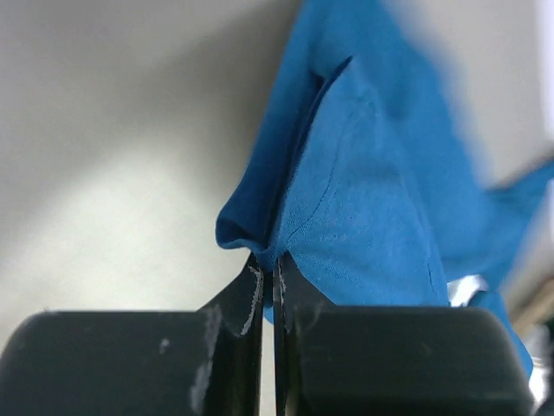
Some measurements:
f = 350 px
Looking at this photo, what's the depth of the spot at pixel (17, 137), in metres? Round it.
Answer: Approximately 0.19 m.
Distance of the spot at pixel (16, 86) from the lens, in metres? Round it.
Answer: The spot at pixel (16, 86) sits about 0.18 m away.
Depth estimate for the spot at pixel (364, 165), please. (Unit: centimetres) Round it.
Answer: Close to 29 cm.
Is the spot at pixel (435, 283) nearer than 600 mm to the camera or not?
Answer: yes
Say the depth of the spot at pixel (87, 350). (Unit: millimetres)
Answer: 31 mm or so.
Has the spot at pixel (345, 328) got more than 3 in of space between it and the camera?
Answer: no
